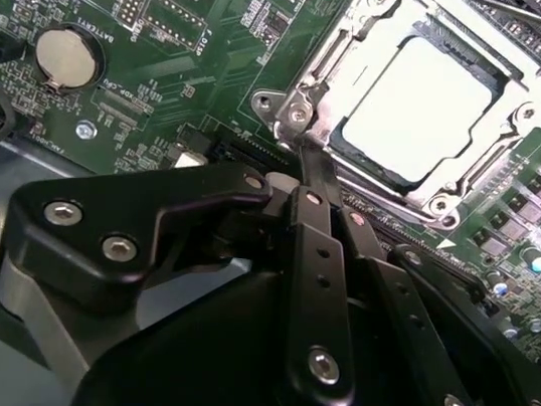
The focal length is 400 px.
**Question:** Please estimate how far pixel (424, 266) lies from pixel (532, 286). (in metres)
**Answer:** 0.114 m

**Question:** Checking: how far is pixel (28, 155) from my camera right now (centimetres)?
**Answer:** 15.7 cm

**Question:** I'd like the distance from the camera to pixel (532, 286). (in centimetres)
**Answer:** 19.2 cm

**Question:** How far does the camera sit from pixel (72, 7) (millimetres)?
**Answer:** 136 mm

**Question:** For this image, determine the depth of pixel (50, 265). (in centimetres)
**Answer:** 6.8 cm

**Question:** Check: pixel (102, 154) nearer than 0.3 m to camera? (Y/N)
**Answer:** Y

